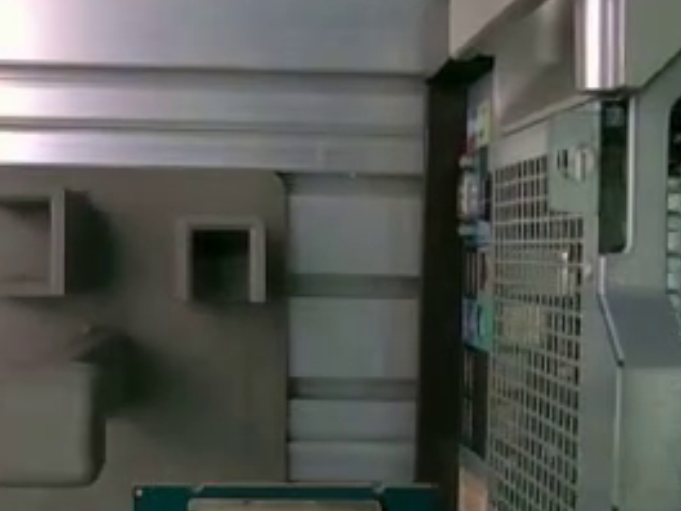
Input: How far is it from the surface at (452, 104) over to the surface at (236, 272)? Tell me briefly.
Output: That's roughly 101 millimeters.
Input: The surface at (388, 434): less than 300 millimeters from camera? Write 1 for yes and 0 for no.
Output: 0
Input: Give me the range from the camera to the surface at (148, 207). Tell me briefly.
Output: That's 387 millimeters.
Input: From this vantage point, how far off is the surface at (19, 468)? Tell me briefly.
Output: It's about 245 millimeters away.
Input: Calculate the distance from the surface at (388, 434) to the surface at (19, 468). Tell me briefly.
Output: It comes to 184 millimeters.
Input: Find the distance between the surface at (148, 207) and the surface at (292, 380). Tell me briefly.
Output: Somewhere around 87 millimeters.
